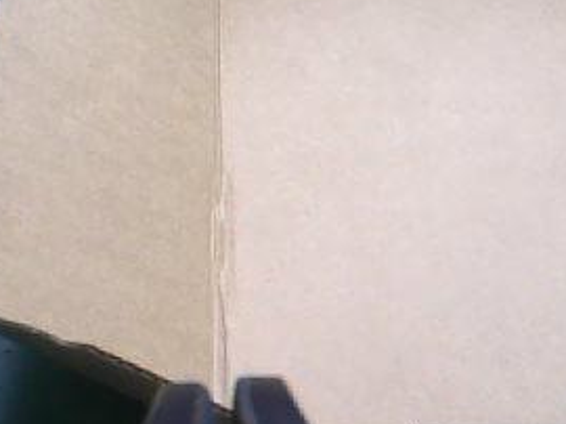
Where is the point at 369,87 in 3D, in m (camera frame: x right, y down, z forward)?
(0.036, -0.052, 0.431)

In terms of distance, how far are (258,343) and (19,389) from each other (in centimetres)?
7.7

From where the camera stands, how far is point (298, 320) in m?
0.343

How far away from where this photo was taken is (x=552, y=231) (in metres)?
0.380

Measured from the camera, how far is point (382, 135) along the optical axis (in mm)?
411

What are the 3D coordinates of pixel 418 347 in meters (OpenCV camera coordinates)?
(0.043, 0.044, 0.339)

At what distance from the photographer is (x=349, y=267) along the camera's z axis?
0.361 m

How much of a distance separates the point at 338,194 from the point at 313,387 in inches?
3.42

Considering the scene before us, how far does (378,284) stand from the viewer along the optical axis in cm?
35.6

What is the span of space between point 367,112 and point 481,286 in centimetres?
9.5

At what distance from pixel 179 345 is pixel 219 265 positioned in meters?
0.043

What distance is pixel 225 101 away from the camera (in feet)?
1.379

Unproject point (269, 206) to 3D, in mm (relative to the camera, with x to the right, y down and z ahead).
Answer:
(-5, -2, 379)

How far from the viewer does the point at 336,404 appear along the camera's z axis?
0.322m

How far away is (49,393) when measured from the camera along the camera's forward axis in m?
0.317

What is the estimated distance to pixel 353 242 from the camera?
0.369 meters

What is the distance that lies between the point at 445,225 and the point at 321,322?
0.066 metres

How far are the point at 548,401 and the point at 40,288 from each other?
16.0 cm
